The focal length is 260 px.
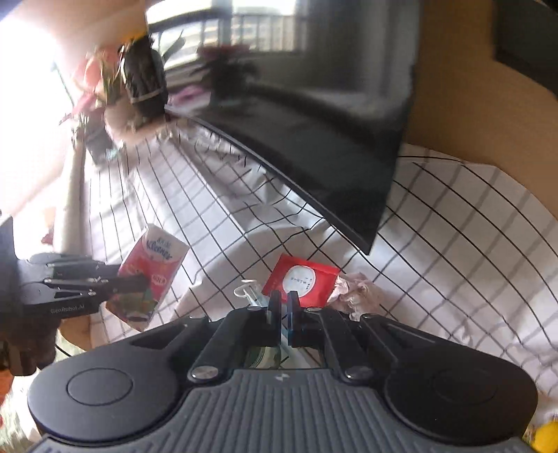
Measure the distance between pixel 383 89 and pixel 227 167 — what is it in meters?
0.40

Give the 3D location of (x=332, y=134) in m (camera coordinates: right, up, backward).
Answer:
(0.047, 0.100, -0.233)

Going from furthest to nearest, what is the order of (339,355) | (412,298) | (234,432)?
(412,298)
(339,355)
(234,432)

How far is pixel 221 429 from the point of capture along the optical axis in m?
0.04

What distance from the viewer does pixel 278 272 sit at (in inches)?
12.57

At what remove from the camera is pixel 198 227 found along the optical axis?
40.8 cm

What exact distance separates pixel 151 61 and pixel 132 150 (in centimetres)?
28.9

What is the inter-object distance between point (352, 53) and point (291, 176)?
17.9 cm

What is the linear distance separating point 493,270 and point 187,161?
0.58m

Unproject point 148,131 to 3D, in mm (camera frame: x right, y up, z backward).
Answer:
(-440, 346, -710)

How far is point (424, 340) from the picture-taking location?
2.64 inches

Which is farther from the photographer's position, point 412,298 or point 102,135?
point 102,135

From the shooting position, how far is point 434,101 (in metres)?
0.23

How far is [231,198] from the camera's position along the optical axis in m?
0.44

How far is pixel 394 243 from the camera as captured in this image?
33.2 centimetres

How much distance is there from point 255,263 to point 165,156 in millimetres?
415

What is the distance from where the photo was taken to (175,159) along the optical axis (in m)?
0.54

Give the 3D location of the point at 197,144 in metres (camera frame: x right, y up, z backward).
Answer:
(-0.208, 0.226, -0.576)

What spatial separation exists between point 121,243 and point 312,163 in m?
0.39

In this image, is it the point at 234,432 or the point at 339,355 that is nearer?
the point at 234,432

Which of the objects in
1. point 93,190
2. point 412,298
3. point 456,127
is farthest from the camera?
point 93,190

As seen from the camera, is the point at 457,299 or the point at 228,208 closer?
the point at 457,299

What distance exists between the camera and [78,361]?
0.05m
